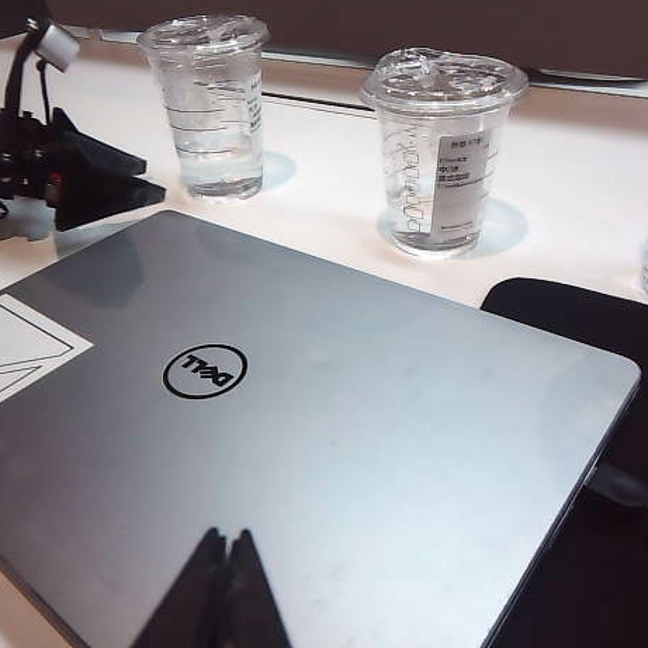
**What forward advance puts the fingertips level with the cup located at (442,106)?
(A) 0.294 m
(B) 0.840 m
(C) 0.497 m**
A

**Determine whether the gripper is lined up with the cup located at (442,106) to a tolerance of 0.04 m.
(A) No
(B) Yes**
A

